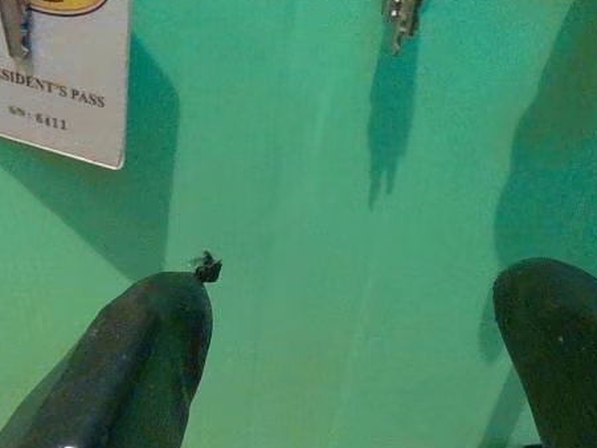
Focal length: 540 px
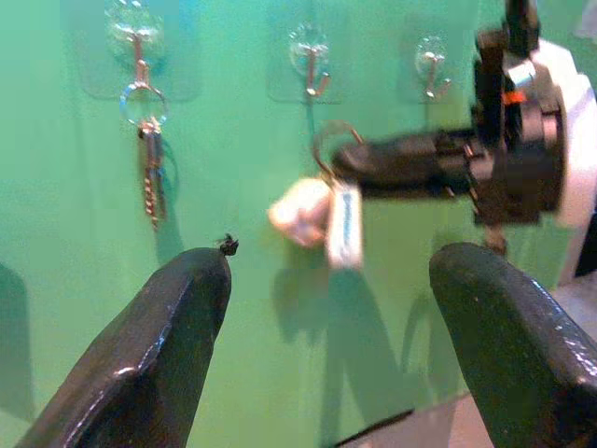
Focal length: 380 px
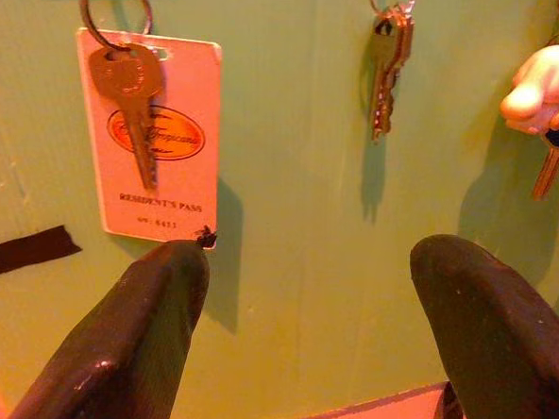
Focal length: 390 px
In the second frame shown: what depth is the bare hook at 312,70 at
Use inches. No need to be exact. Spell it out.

Nine inches

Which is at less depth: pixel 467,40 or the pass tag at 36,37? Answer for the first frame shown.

The pass tag at 36,37

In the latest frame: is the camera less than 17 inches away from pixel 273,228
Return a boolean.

True

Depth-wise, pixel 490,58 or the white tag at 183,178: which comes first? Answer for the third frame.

The white tag at 183,178

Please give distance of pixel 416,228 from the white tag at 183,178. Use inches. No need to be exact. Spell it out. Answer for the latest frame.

Six inches

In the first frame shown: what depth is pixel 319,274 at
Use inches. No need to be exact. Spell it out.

Eight inches

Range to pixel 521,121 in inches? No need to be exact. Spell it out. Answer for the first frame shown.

Eight inches

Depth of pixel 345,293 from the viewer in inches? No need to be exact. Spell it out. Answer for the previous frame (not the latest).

Eleven inches

